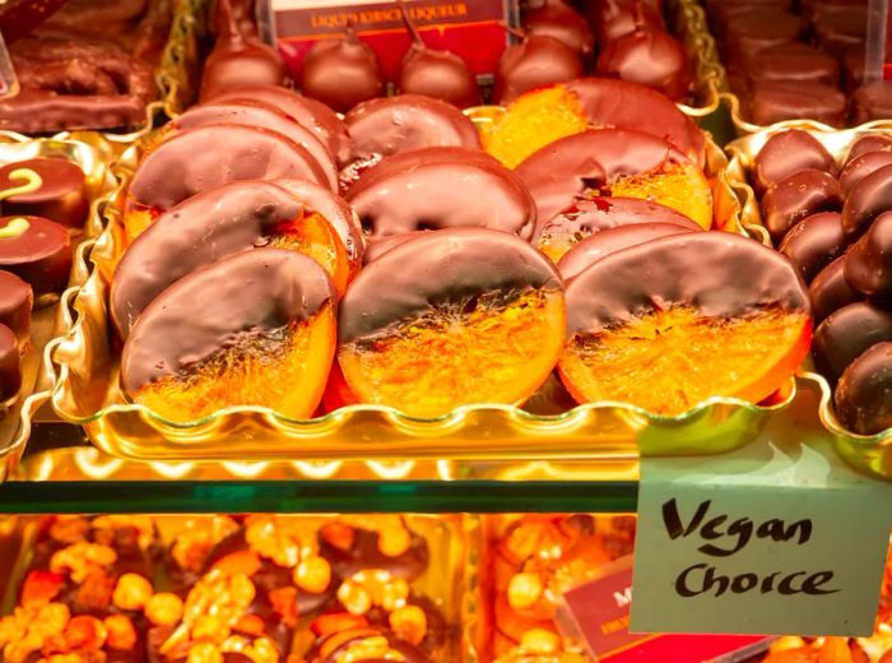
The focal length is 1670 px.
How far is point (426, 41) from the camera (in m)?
0.66
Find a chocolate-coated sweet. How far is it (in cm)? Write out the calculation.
Pixel: (430, 279)
Opposite edges: (340, 307), (537, 251)
Span in pixels = √((537 - 340)² + (307 - 251)²) = 205 px
Real span ≈ 5.5 cm
Distance from the camera = focal length · real span / span in pixels = 1670 · 5.5 / 205 = 44.8 cm
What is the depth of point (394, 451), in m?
0.45
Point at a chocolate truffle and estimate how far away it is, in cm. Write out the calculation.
Pixel: (342, 72)
Opposite edges: (302, 72), (382, 74)
Span in pixels = √((382 - 302)² + (74 - 72)²) = 80 px
Real span ≈ 3.1 cm
Distance from the camera = focal length · real span / span in pixels = 1670 · 3.1 / 80 = 64.7 cm
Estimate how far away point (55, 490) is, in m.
0.46
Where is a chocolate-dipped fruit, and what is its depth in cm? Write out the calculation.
Pixel: (686, 324)
Opposite edges: (568, 342), (808, 304)
Span in pixels = √((808 - 568)² + (342 - 304)²) = 243 px
Real span ≈ 6.6 cm
Distance from the camera = focal length · real span / span in pixels = 1670 · 6.6 / 243 = 45.4 cm
